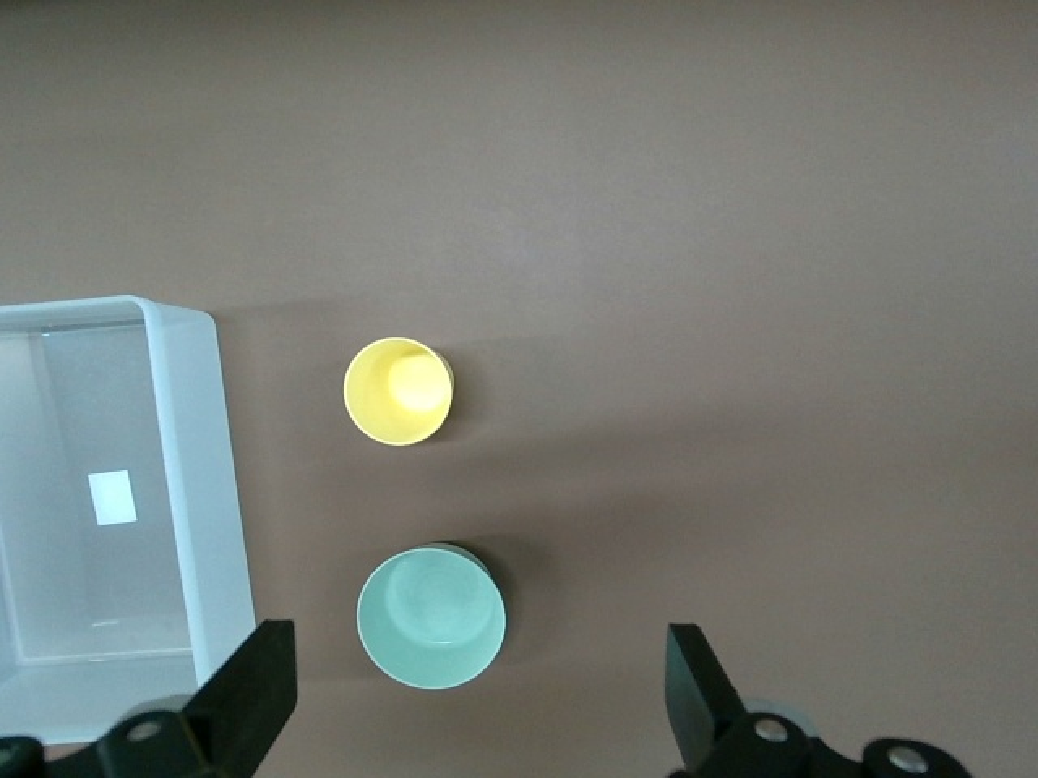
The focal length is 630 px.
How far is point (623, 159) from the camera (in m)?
0.498
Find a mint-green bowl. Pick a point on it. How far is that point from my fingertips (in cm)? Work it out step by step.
Where the fingertips would meet: pixel (484, 633), depth ≈ 16.4 cm
Mint-green bowl: pixel (430, 608), depth ≈ 54.8 cm
Ahead = object depth − fingertip depth = 54.8 − 16.4 = 38.4 cm
Right of the fingertips ≈ -7.1 cm
Down from the fingertips ≈ 12.4 cm
Straight-line distance = √(ahead² + right² + down²) = √(38.4² + (-7.1)² + 12.4²) = 41.0 cm
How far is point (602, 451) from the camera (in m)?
0.527
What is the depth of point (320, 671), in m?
0.560
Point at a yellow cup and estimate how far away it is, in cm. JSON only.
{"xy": [398, 388], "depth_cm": 52.0}
